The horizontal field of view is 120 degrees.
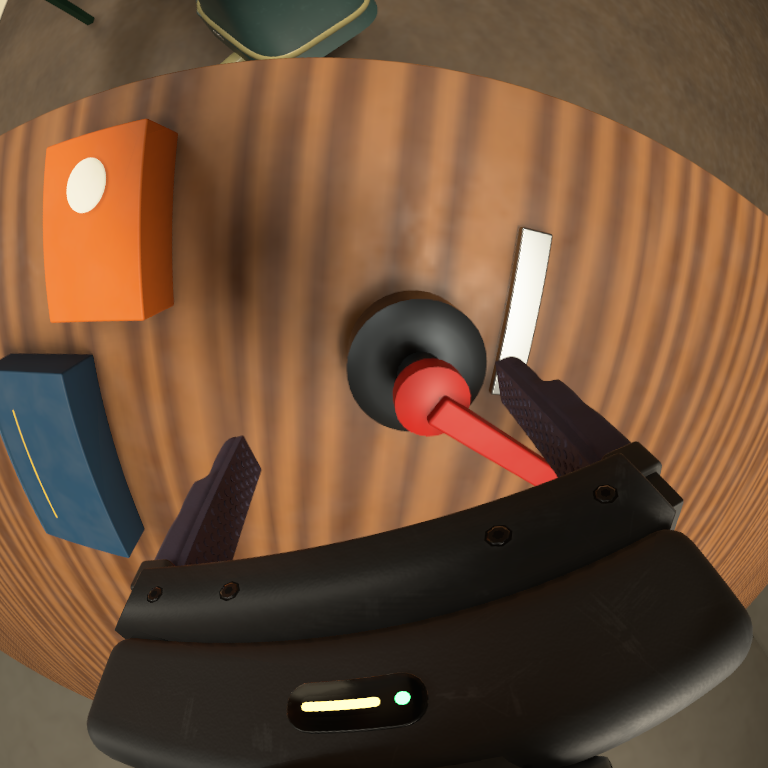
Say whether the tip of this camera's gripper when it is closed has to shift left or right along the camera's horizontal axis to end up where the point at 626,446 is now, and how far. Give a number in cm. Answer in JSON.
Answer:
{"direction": "right", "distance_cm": 6.5}

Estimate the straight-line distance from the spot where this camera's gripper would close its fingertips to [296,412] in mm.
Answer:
163

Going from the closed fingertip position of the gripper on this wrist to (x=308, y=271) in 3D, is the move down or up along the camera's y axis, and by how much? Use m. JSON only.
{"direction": "up", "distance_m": 0.097}

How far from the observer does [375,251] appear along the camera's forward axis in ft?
0.83

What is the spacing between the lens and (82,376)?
0.25 m

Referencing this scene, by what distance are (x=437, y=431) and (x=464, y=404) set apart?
0.02m

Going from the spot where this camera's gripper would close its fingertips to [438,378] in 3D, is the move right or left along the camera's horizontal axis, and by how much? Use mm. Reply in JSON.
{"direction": "right", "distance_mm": 35}

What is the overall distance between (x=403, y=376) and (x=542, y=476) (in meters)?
0.12

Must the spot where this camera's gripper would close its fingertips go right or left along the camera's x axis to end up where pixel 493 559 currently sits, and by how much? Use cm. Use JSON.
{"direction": "right", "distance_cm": 2.3}

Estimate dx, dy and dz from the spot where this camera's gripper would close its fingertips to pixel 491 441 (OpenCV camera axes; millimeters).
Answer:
(68, 19, 54)

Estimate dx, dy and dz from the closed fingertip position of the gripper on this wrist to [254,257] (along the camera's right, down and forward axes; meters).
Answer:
(-0.090, -0.108, 0.095)

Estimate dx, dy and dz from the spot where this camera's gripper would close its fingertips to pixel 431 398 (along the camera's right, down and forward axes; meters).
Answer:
(0.031, -0.007, 0.048)

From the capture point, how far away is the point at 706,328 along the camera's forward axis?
0.30 meters

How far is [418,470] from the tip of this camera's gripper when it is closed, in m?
0.20

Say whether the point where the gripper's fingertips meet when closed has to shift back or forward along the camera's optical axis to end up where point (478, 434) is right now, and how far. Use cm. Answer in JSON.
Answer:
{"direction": "forward", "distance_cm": 5.1}

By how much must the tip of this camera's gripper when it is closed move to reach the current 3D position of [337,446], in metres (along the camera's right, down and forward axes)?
(-0.036, 0.040, 0.164)

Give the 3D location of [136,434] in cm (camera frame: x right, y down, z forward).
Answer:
(-24.2, 4.9, 29.8)

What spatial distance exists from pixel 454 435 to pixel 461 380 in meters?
0.03

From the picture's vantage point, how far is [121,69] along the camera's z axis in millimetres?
681

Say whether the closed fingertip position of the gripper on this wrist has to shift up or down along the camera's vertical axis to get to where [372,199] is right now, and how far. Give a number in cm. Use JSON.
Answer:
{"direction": "up", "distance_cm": 14.6}
